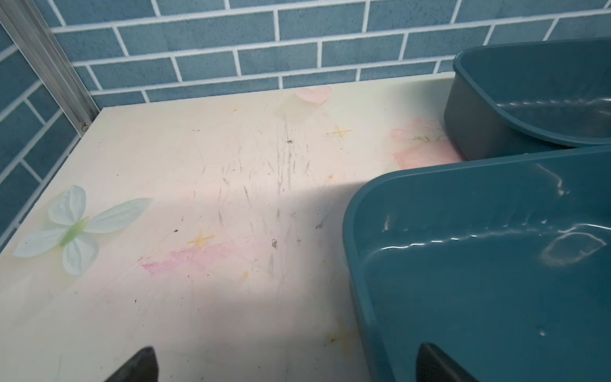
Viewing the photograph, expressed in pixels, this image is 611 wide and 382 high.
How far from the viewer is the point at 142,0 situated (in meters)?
0.333

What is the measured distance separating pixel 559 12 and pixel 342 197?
42.8 centimetres

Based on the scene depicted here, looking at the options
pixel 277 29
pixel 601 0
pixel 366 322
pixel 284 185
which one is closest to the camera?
pixel 366 322

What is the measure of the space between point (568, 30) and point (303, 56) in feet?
1.280

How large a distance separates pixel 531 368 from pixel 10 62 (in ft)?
1.914

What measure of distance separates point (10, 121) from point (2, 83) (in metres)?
0.044

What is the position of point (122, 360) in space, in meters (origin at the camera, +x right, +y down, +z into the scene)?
(-0.122, 0.105, 0.163)

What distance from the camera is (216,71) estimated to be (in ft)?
1.300

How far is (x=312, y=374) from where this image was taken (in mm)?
155

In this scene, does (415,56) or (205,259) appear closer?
(205,259)

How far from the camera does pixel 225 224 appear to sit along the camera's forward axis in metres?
0.235

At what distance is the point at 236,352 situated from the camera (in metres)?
0.164

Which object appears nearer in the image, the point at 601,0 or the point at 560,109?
the point at 560,109

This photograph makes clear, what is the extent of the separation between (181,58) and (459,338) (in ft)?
1.437

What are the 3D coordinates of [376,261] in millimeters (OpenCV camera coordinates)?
(52, 50, 199)

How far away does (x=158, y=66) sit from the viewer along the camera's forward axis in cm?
38.3

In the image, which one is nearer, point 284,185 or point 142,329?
point 142,329

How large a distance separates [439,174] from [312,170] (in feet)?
0.425

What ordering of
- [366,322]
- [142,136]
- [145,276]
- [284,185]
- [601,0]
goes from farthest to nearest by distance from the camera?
[601,0] → [142,136] → [284,185] → [145,276] → [366,322]

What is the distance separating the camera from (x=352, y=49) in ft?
1.324

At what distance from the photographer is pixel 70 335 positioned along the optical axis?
0.173 metres

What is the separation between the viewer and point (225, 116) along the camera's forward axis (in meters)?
0.365

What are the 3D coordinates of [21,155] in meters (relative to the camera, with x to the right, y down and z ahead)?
(-0.361, -0.043, 0.311)
